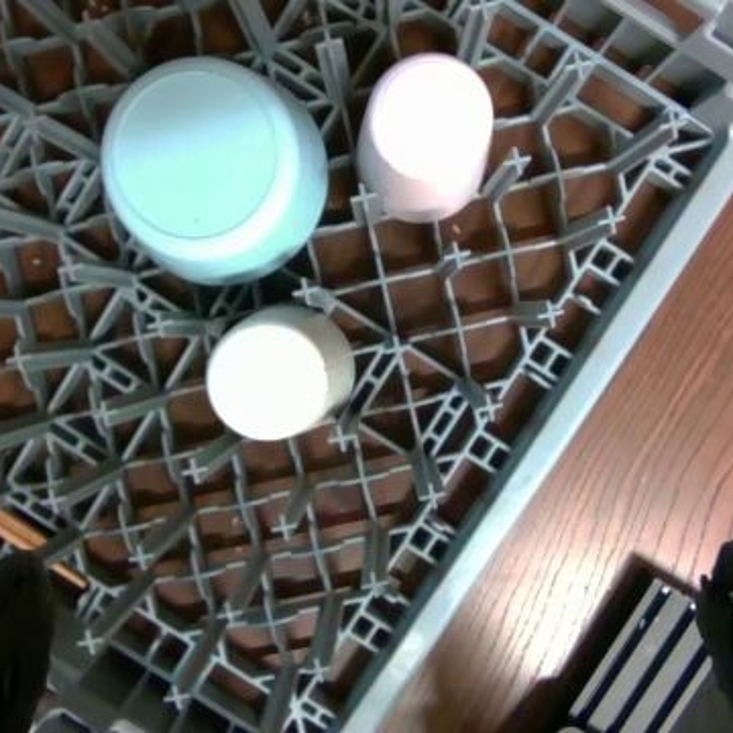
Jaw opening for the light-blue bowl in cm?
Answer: I'd say 11.2 centimeters.
